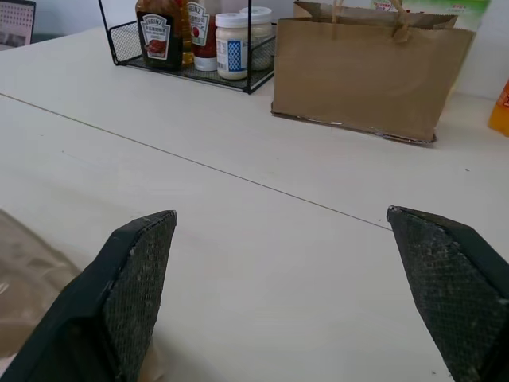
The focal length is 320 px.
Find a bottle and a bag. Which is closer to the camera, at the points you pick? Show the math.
Bottle: pixel (157, 16), depth: about 51.6 cm
Bag: pixel (370, 71), depth: about 38.0 cm
Depths: 38.0 < 51.6
Answer: bag
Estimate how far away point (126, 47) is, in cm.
61.9
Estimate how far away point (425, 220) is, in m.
0.083
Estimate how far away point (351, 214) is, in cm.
29.2
